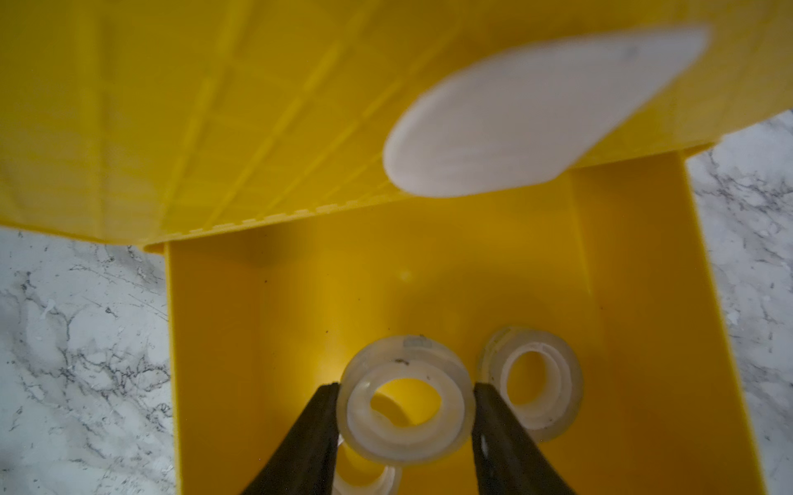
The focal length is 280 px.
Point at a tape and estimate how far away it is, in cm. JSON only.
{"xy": [403, 358], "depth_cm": 8.9}
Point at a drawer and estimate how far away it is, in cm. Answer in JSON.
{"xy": [428, 274], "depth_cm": 14.8}
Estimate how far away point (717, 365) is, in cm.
9.6
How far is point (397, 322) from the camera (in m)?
0.145
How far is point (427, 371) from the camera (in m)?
0.090
